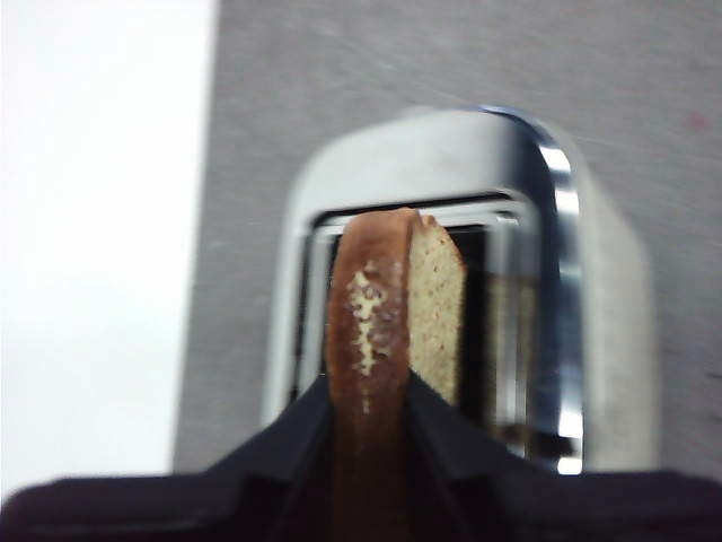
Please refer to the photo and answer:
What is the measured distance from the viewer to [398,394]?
10.6 cm

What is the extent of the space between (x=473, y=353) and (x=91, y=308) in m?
0.462

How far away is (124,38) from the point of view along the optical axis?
57.6 cm

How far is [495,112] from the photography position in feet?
0.722

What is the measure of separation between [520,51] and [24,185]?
0.463 meters

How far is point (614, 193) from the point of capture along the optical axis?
1.174ft

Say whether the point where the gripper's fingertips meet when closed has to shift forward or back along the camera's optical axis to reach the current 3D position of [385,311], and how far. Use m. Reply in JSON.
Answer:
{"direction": "back", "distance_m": 0.030}

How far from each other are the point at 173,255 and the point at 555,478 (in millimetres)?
611

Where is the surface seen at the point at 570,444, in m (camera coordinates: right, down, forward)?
(0.071, 0.061, 0.182)

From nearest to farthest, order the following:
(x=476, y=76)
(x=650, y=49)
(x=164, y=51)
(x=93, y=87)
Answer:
1. (x=650, y=49)
2. (x=476, y=76)
3. (x=93, y=87)
4. (x=164, y=51)

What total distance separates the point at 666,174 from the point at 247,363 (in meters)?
0.414

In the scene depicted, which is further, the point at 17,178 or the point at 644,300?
the point at 17,178

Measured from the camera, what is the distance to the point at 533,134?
20.9 cm

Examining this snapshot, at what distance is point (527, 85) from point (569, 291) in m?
0.274

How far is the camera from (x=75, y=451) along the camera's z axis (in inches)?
20.11

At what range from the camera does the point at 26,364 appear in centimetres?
48.0

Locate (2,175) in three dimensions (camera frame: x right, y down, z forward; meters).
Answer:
(-0.335, -0.088, 0.469)

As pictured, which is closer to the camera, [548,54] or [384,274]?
[384,274]

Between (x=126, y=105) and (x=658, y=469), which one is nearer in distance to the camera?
(x=658, y=469)

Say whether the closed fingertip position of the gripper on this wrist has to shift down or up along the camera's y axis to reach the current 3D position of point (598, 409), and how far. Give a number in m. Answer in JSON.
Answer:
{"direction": "down", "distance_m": 0.025}

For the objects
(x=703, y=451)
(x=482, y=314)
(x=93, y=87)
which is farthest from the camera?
(x=93, y=87)

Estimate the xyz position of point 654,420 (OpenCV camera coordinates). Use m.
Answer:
(0.176, 0.092, 0.318)

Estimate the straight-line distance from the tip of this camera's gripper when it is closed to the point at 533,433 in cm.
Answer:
8.8

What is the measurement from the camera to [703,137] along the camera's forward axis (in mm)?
331

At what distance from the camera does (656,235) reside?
338mm

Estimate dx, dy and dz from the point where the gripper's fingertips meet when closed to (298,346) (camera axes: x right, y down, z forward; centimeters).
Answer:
(-3.7, 1.2, 13.5)

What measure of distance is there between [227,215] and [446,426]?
0.546 m
